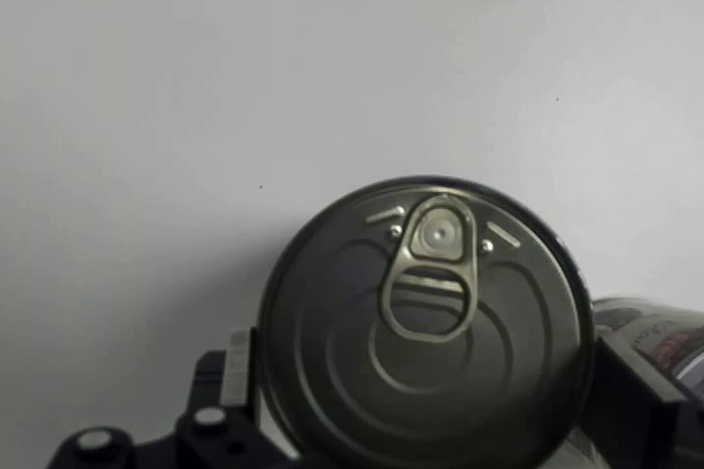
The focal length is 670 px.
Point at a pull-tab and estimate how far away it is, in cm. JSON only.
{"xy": [435, 257], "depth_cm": 14.8}
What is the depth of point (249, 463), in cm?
10.5
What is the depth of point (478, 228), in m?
0.15
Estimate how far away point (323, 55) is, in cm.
29.1
